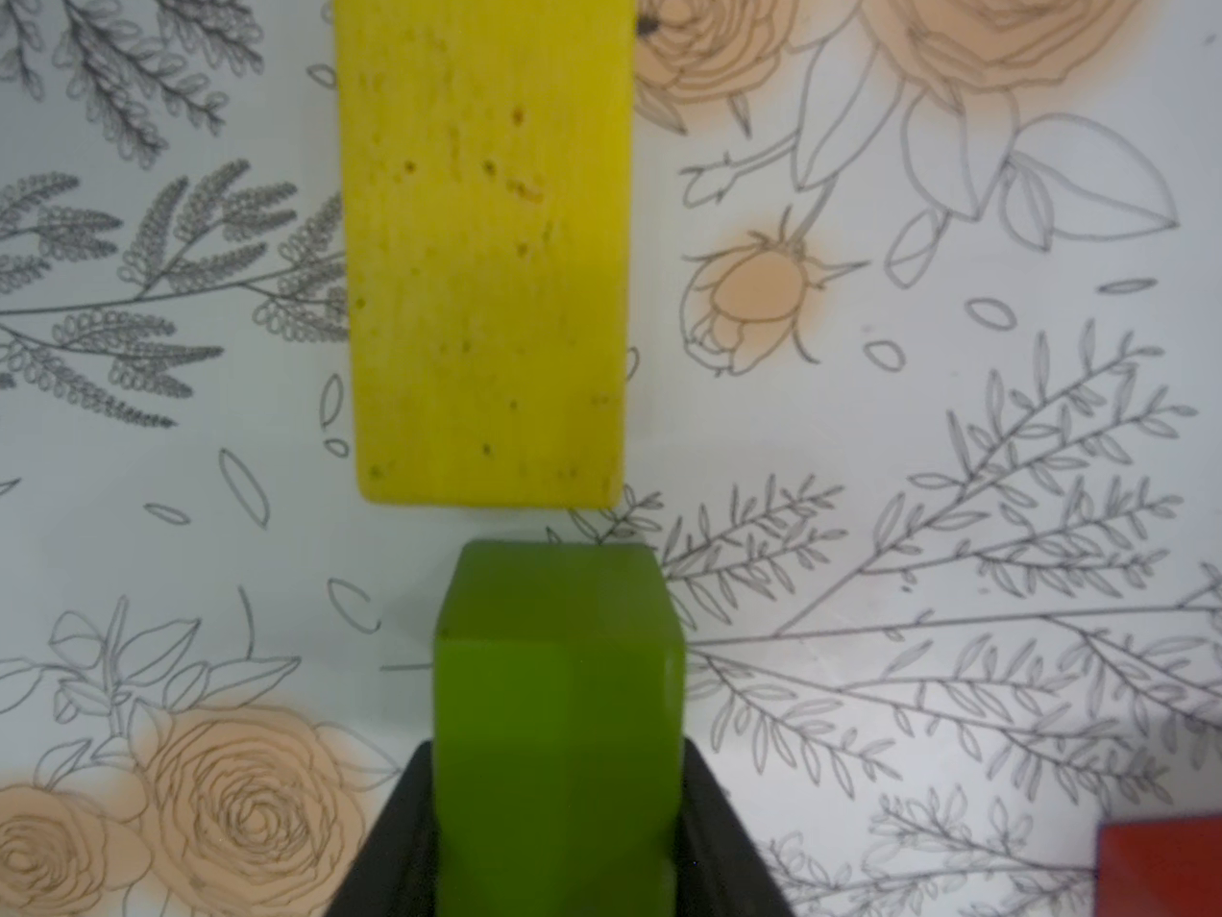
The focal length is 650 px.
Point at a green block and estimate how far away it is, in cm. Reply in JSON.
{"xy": [557, 644], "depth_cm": 7.4}
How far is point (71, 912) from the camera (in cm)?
12.0
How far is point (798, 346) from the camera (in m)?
0.096
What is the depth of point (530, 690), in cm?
7.5
